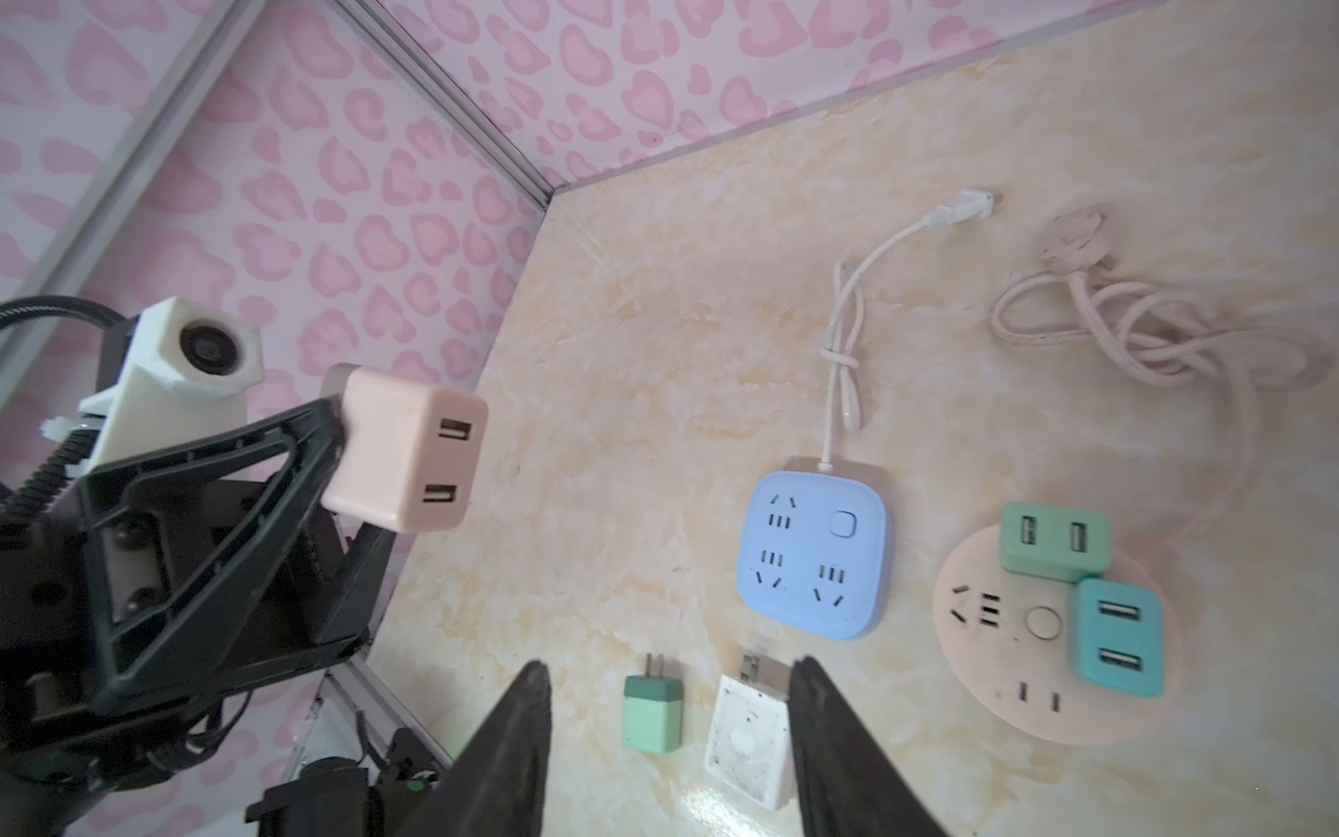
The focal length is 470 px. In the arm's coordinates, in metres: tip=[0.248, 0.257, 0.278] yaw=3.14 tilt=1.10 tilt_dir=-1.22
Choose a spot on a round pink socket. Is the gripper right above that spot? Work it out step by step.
Round pink socket: at (1015, 651)
Going straight down, the gripper lands at: (904, 700)
Offset right in the image ≈ 0.063 m
Offset up in the image ≈ 0.020 m
Image right, in the arm's axes = (cos(yaw), sin(yaw)) = (cos(3.14), sin(3.14)) = (-1.000, 0.002)
Image up, in the arm's axes = (-sin(yaw), cos(yaw)) = (-0.002, -1.000)
Move = offset right · image right + offset up · image up = 0.063 · (-1.000, 0.002) + 0.020 · (-0.002, -1.000) = (-0.063, -0.020) m
Target = tip + move = (0.248, 0.257) + (-0.063, -0.020) = (0.185, 0.237) m
Length of the move = √((-0.063)² + (-0.020)²) = 0.066 m
Lined up (within 0.02 m)? 0.066 ≥ 0.02, so no
